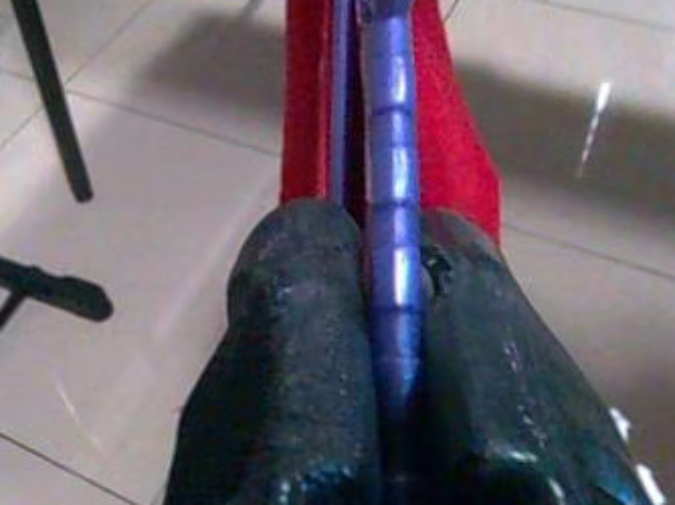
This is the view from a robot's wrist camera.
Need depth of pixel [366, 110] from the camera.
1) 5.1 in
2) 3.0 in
2)
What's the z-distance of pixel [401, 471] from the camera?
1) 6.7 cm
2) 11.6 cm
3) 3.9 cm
1)
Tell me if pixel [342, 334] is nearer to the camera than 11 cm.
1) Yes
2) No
1)
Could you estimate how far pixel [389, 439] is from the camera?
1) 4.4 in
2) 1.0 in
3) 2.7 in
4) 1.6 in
3)
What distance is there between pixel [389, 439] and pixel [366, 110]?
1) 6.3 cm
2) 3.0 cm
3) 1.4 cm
2)
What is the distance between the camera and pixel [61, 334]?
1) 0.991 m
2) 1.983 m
1)
